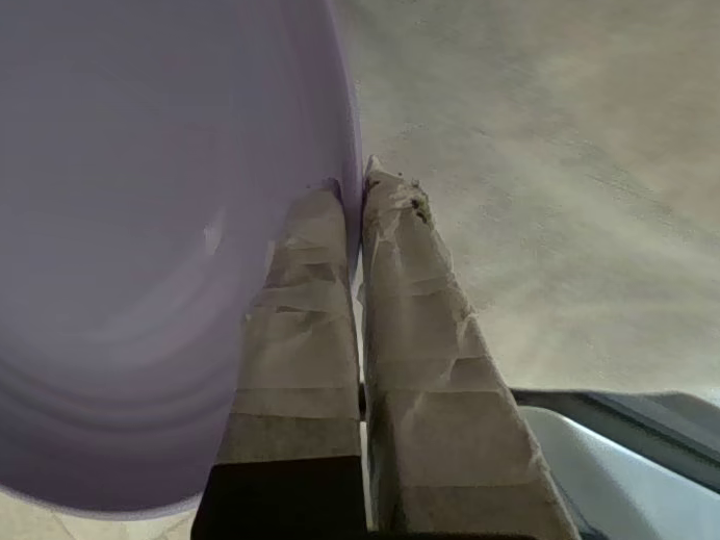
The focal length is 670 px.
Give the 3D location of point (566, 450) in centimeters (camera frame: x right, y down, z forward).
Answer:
(12.4, 10.9, 42.6)

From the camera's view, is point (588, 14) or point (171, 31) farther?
point (171, 31)

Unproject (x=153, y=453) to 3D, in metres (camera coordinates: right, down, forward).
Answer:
(-0.058, 0.051, 0.185)

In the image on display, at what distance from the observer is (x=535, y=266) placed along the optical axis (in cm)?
16.9

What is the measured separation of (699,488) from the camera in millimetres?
417

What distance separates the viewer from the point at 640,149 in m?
0.139

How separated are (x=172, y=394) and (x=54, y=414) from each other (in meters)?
0.038

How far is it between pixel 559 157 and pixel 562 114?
0.010 m

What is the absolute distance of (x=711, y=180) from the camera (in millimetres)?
136

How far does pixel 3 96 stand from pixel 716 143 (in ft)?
0.603

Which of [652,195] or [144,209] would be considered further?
[144,209]

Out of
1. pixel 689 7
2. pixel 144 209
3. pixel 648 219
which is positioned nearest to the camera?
pixel 689 7

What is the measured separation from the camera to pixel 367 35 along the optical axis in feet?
0.477

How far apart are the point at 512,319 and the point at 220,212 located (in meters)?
0.084

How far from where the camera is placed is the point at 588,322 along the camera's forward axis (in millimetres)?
173

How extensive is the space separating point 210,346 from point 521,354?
8.7 centimetres

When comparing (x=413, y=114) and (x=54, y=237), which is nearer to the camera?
(x=413, y=114)

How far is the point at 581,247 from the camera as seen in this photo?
0.160 meters

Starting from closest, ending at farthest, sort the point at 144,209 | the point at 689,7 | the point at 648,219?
the point at 689,7, the point at 648,219, the point at 144,209

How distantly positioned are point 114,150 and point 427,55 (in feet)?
0.313

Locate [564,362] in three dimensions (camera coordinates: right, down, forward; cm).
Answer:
(5.4, 2.4, 18.6)

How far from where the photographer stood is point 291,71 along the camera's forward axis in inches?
5.97

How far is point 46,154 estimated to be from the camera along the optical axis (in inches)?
7.53
